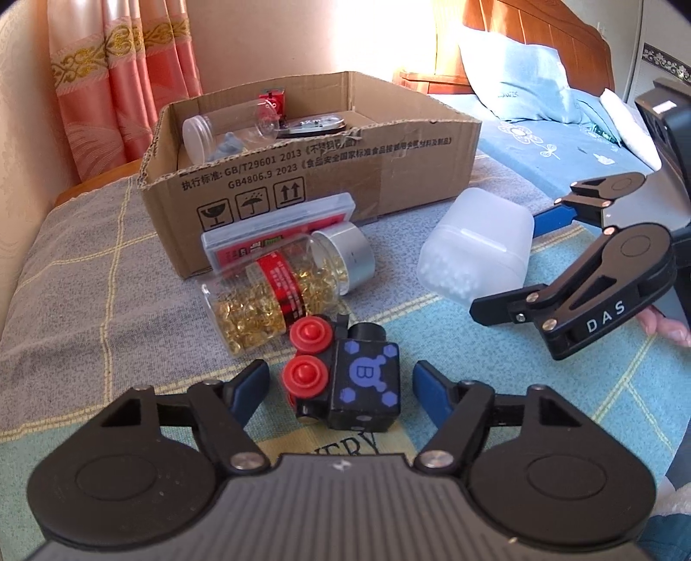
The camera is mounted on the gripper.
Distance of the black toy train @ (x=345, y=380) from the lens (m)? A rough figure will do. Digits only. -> 0.13
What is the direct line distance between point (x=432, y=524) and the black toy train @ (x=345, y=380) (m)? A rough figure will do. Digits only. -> 0.09
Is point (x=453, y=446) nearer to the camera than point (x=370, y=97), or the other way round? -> point (x=453, y=446)
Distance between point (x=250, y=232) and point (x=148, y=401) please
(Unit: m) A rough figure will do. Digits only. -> 0.10
